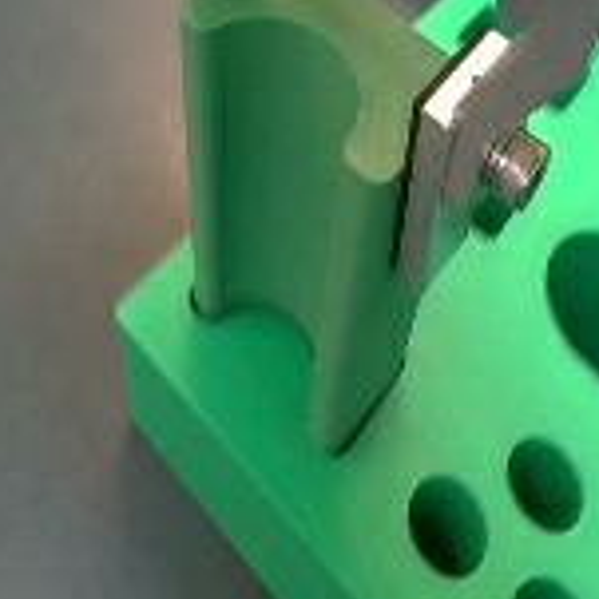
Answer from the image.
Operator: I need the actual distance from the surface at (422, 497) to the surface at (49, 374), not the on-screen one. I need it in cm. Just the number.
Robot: 13.9
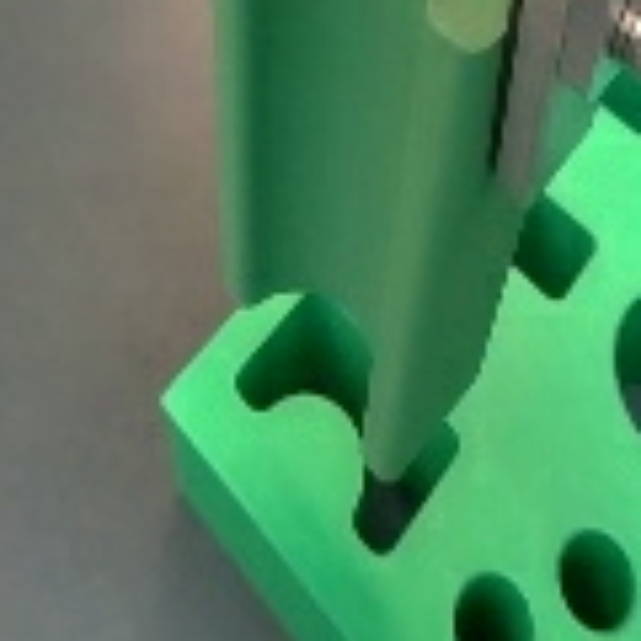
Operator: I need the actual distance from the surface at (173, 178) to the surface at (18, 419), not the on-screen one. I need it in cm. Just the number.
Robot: 9.6
